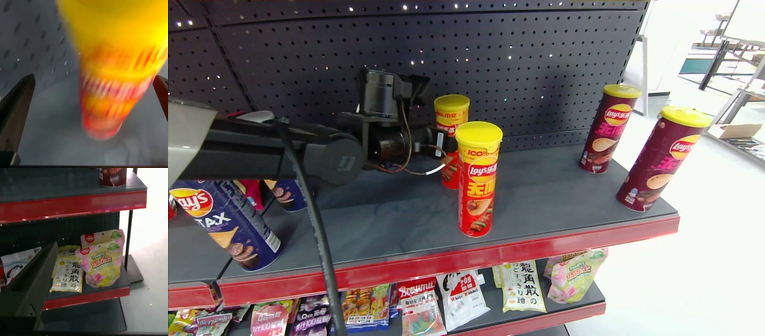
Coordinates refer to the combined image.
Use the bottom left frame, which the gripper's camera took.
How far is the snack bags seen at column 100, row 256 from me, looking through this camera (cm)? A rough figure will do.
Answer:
Relative to the camera, the snack bags seen at column 100, row 256 sits at a depth of 58cm.
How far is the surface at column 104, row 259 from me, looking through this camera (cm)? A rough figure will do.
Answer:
Relative to the camera, the surface at column 104, row 259 sits at a depth of 59cm.
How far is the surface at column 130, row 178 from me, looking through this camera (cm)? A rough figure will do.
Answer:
Relative to the camera, the surface at column 130, row 178 sits at a depth of 38cm.
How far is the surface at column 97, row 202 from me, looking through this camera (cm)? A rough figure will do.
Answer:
Relative to the camera, the surface at column 97, row 202 sits at a depth of 34cm.
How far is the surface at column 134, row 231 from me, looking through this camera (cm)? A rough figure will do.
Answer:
Relative to the camera, the surface at column 134, row 231 sits at a depth of 181cm.
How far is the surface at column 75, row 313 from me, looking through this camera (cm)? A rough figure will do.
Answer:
Relative to the camera, the surface at column 75, row 313 sits at a depth of 104cm.
